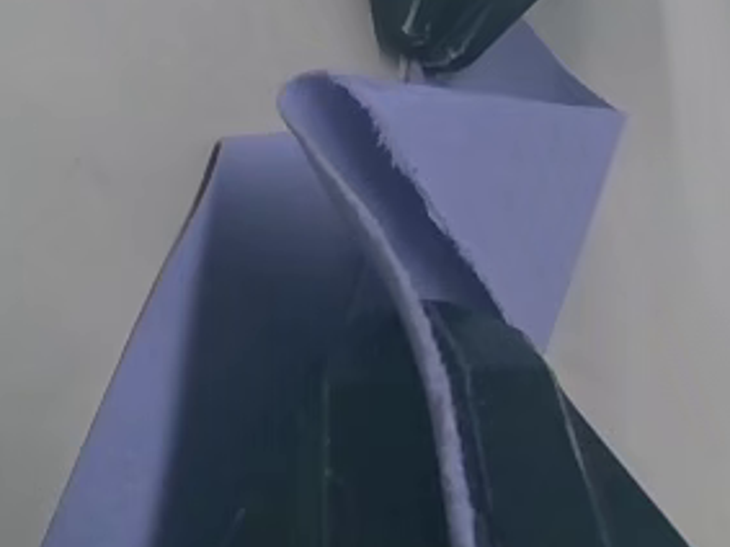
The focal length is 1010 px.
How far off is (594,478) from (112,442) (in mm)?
40

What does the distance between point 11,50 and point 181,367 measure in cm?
3.2

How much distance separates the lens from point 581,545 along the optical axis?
6.3 cm

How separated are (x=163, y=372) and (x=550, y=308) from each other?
0.050 m

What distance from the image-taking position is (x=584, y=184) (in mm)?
135

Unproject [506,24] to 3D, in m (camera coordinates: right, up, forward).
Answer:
(0.019, 0.033, 0.133)

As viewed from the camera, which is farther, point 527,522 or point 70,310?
point 70,310

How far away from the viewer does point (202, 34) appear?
107mm

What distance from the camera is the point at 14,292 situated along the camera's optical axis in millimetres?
83

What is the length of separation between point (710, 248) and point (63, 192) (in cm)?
12.1

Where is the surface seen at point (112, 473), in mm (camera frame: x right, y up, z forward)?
(-21, -16, 84)

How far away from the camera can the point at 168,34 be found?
4.08 inches

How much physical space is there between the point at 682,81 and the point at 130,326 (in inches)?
5.21

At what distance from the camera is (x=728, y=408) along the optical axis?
163 mm

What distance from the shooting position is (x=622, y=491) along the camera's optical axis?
0.220 ft

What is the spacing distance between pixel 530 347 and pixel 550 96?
7.5 centimetres

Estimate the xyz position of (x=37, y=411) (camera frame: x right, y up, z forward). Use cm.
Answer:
(-2.6, -1.1, 8.1)

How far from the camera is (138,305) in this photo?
0.301ft

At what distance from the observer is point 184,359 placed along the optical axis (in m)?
0.088
